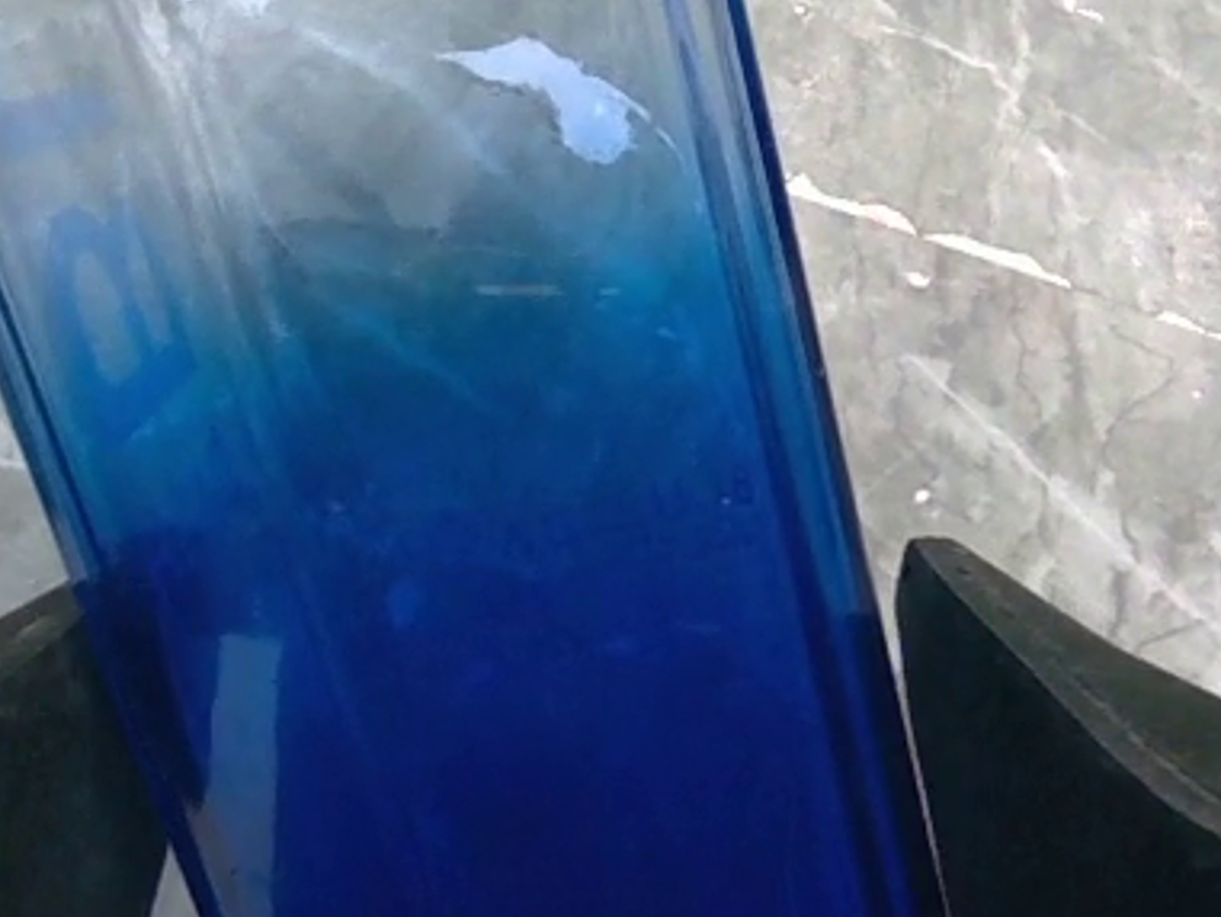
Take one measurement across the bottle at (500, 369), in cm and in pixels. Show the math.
True size ≈ 5.7 cm
Endpoints: (37, 474), (806, 301)
Apparent size = sqrt((806 - 37)^2 + (474 - 301)^2) = 788 px
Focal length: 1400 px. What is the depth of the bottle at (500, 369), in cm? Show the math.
Depth = focal length * true size / apparent size = 1400 * 5.7 / 788 = 10.1 cm
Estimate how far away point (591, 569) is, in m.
0.103
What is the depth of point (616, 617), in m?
0.104
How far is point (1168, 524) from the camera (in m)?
0.227
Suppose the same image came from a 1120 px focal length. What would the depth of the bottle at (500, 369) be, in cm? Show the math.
Depth = focal length * true size / apparent size = 1120 * 5.7 / 788 = 8.1 cm
